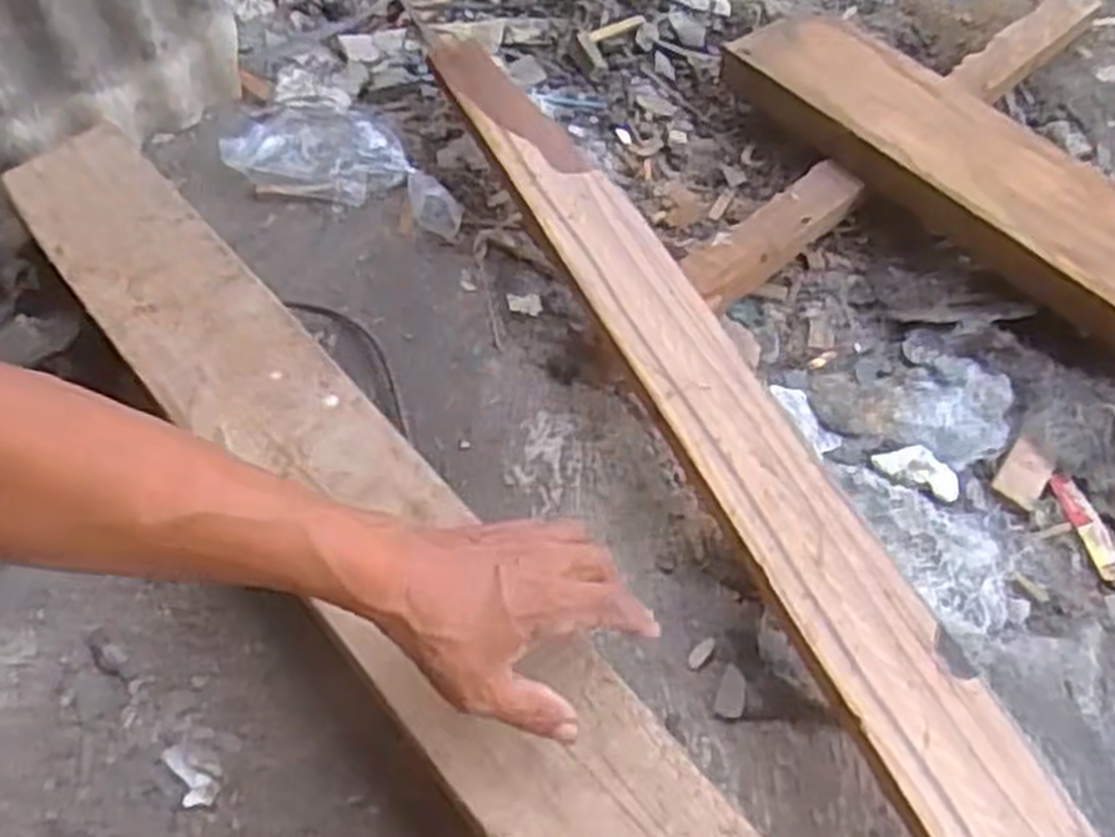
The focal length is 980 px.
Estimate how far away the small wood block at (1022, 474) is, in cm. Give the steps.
Edge pixels: (1038, 450), (1008, 501)
Real size ≈ 4.9 cm
Size in the image = √((1038 - 1008)² + (501 - 450)²) = 59 px
Depth = focal length × real size / size in the image = 980 × 4.9 / 59 = 81.4 cm
